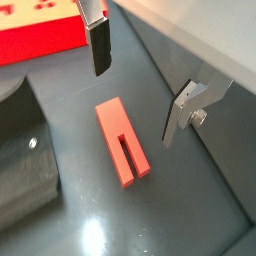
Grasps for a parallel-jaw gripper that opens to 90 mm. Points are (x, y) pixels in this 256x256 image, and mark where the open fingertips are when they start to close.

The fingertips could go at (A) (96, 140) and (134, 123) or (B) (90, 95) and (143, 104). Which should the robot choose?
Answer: A

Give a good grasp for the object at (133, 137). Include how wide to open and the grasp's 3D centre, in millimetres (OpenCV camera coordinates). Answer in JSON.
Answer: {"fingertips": [[100, 151], [138, 131]], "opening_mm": 62, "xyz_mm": [-7, 14, 232]}

